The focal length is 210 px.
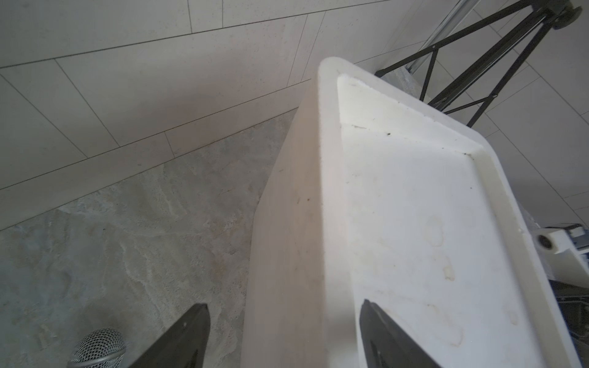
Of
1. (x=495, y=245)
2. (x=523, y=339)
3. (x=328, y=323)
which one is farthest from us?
(x=495, y=245)

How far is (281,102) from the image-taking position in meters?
0.432

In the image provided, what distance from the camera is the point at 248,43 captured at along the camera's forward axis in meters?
0.283

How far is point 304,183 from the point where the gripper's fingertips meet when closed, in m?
0.062

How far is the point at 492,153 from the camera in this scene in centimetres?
19.7

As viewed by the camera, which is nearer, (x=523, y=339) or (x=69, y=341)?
(x=523, y=339)

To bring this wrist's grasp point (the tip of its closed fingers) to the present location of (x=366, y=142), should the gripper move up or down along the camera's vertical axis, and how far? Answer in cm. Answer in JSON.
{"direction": "up", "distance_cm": 8.8}

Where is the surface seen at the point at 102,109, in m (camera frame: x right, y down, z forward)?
(-0.207, -0.089, 0.232)

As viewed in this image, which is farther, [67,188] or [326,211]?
[67,188]

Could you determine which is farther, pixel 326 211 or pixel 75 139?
pixel 75 139

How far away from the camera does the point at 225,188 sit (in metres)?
0.369

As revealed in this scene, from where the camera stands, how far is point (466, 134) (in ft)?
0.619

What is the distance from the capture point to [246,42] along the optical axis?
0.915ft

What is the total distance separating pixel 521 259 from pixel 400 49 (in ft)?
2.018

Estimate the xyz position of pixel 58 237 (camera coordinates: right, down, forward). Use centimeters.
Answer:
(-31.2, 5.7, 28.1)

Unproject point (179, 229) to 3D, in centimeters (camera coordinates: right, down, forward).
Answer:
(-16.8, 5.4, 32.6)

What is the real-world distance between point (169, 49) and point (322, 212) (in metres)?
0.252

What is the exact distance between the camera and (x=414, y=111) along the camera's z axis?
162 millimetres

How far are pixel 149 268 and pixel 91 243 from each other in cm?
8.5

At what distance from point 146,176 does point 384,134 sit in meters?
0.356

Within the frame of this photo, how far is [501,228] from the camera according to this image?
17.5 cm

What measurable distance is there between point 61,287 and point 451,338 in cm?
41.7

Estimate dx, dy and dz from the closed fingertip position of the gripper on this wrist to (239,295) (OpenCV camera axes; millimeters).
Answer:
(-72, 97, 221)

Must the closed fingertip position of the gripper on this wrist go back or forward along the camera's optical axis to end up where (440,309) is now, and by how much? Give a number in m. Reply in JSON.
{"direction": "forward", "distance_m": 0.038}

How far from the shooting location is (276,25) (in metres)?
0.288

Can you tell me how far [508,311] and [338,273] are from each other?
15.9 cm

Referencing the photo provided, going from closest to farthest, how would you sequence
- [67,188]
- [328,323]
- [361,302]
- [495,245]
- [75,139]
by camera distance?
1. [328,323]
2. [361,302]
3. [495,245]
4. [75,139]
5. [67,188]
